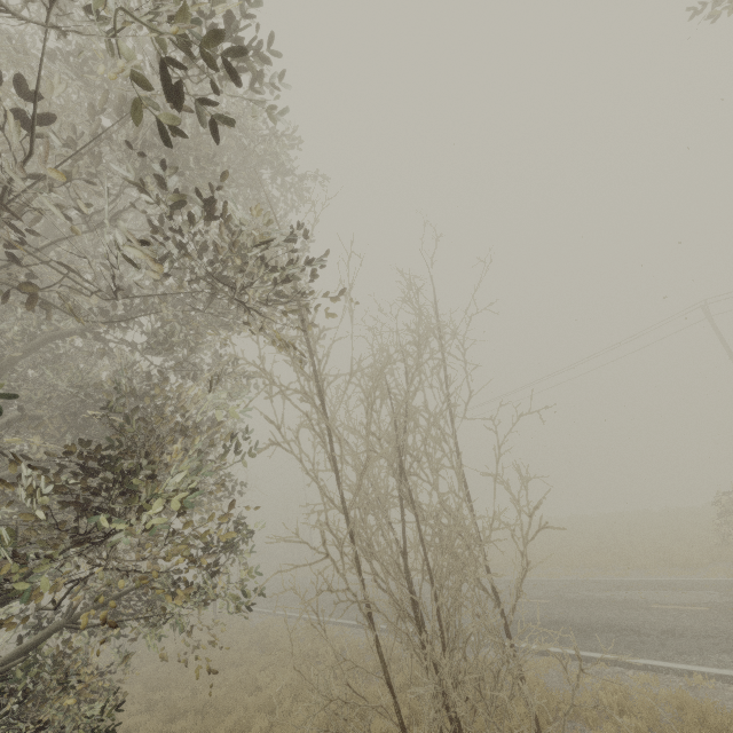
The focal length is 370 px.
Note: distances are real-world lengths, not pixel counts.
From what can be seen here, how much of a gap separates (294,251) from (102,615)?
4716 millimetres

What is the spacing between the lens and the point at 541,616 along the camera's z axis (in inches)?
522

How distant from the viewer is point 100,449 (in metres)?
4.78

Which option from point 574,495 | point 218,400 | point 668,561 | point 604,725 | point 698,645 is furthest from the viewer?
point 574,495

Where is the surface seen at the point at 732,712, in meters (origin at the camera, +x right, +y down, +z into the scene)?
(6.52, 6.17, 6.53)

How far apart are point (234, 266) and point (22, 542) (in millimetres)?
4231

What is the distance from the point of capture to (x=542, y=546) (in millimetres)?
25266

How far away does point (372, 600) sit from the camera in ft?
21.2

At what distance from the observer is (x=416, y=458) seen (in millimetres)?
8219

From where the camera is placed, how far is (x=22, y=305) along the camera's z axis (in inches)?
199

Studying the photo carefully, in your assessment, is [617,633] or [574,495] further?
[574,495]

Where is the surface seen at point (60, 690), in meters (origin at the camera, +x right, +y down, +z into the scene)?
(-4.97, 5.25, 5.94)

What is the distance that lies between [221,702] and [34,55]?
619 inches

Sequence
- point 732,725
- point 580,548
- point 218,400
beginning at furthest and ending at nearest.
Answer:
point 580,548, point 732,725, point 218,400

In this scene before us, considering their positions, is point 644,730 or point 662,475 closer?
point 644,730

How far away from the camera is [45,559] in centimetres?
434

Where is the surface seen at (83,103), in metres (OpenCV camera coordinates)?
(-4.97, -4.61, 6.42)

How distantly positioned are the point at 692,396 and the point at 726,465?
956 inches

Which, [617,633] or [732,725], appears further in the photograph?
[617,633]

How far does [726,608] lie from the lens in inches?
433
